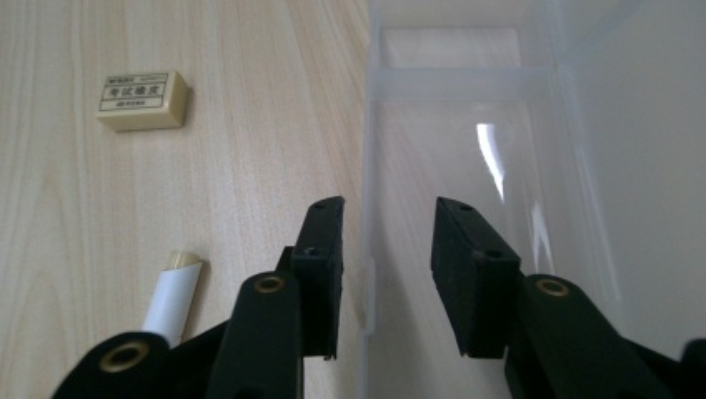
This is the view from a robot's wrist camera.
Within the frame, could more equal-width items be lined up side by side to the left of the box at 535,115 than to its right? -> yes
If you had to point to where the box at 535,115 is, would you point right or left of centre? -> right
